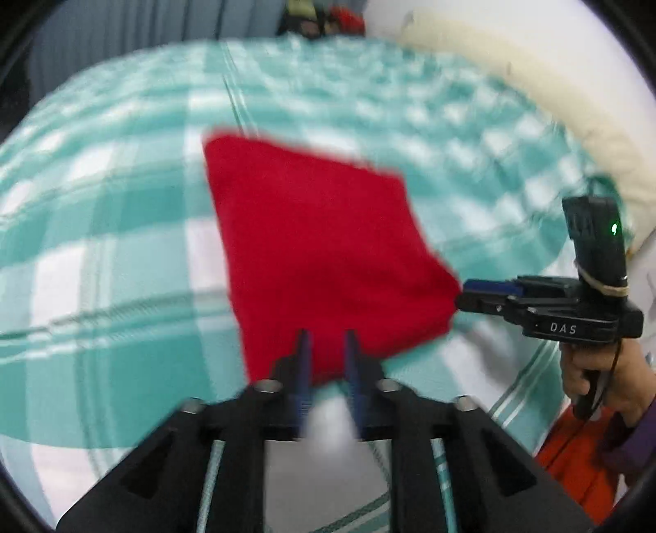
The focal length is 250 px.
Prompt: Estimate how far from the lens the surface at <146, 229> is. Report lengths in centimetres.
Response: 18.0 centimetres

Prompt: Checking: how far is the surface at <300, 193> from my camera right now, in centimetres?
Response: 22.3 centimetres

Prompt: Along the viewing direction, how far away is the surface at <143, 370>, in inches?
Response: 4.9 inches

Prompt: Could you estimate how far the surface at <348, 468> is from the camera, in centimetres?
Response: 12.5 centimetres

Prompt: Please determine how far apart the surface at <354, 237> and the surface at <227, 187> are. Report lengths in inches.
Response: 5.0 inches

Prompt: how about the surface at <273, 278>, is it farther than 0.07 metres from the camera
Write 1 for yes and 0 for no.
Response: 1

